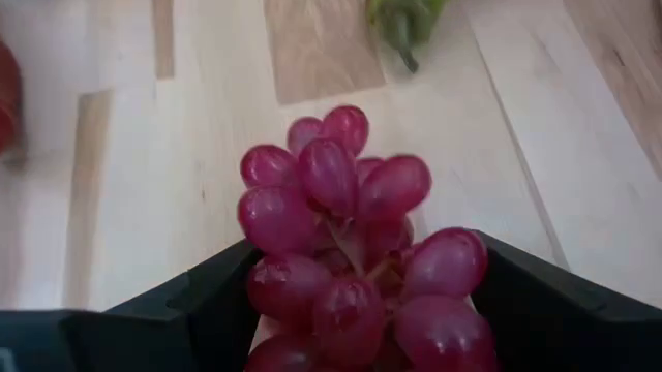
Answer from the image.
> Looking at the image, how far left or right of the fingertips is the green vegetable, in millimeters?
18 millimetres to the right
> By how much should the gripper move forward to bring its tips level with the green vegetable?
[A] 54 millimetres
[B] 28 millimetres
[C] 14 millimetres
[D] 7 millimetres
A
> How far do you have to raise or lower the gripper, in its own frame, to point straight at the green vegetable?
[A] 72 millimetres up
[B] 72 millimetres down
A
